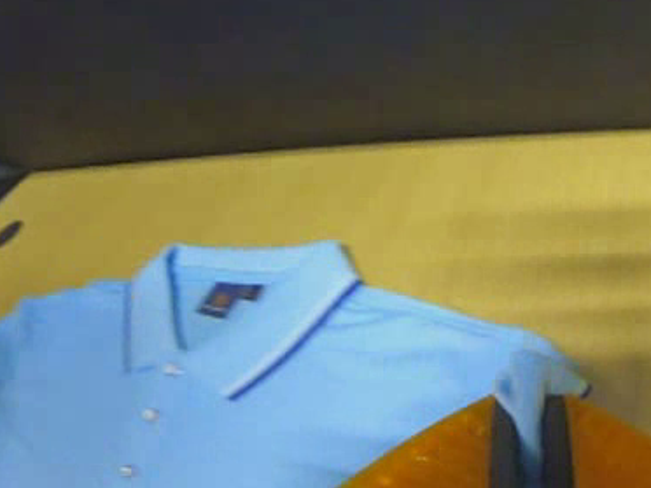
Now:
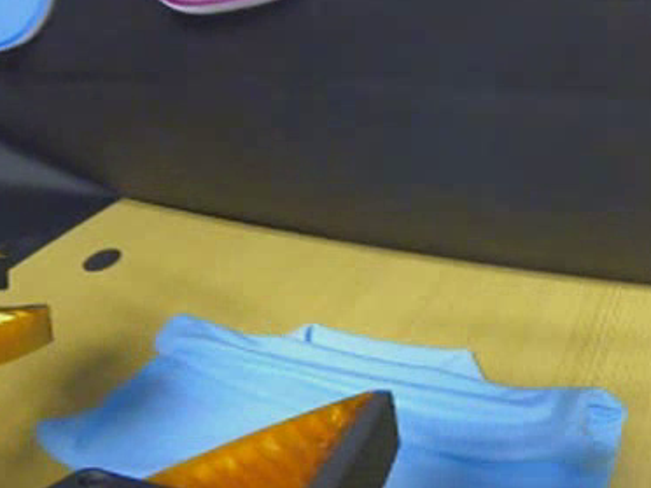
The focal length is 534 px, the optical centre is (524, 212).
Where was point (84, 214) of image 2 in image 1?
out of view
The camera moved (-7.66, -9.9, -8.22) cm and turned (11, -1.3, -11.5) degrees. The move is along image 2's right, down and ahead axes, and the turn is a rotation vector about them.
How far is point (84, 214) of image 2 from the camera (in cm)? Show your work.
Same point in image 1: out of view, so can't triangulate
Depth by eye ≈ 55.5 cm
